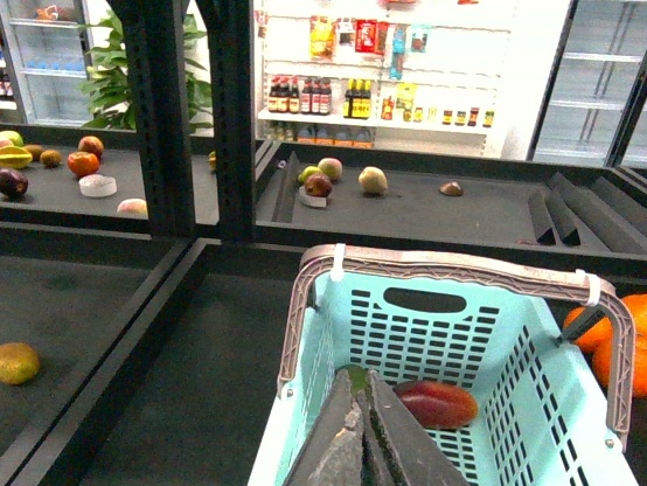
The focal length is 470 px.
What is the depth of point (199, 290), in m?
0.931
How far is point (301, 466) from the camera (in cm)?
7.3
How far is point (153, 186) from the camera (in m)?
0.927
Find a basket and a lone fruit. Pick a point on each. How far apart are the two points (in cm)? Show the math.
Basket: at (575, 469), depth: about 41.3 cm
Lone fruit: at (13, 363), depth: about 66.7 cm
Offset across the image: about 67.2 cm
Depth offset = 66.7 - 41.3 = 25.4 cm
Straight-line distance = sqrt(offset across the image^2 + depth offset^2) = sqrt(67.2^2 + 25.4^2) = 71.8 cm
